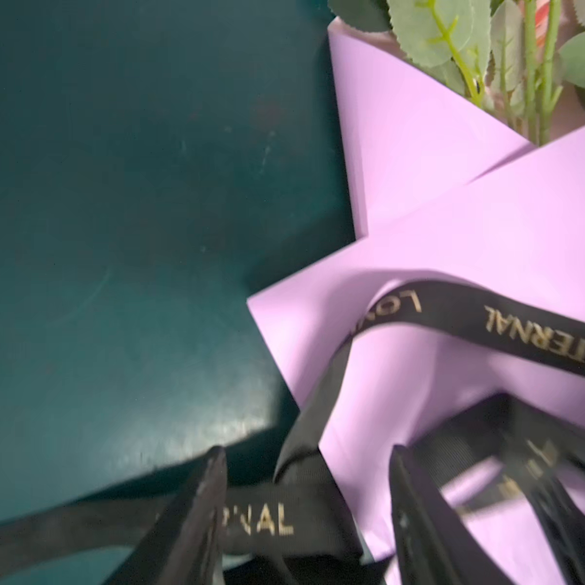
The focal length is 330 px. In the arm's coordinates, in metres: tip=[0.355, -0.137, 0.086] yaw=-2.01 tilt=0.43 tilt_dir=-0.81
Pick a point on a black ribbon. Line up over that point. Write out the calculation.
Black ribbon: at (553, 334)
Going straight down, the gripper lands at: (280, 377)
Gap right in the picture ≈ 0.129 m
Gap up in the picture ≈ 0.023 m
Picture right, in the arm's axes = (cos(yaw), sin(yaw)) = (cos(-2.01), sin(-2.01)) = (-0.425, -0.905)
Picture up, in the arm's axes = (-sin(yaw), cos(yaw)) = (0.905, -0.425)
Move = gap right × picture right + gap up × picture up = 0.129 × (-0.425, -0.905) + 0.023 × (0.905, -0.425) = (-0.034, -0.127) m
New position = tip + move = (0.355, -0.137) + (-0.034, -0.127) = (0.321, -0.264) m
Distance to move = √((-0.034)² + (-0.127)²) = 0.131 m
Lined up already (within 0.02 m)? 0.131 ≥ 0.02, so no
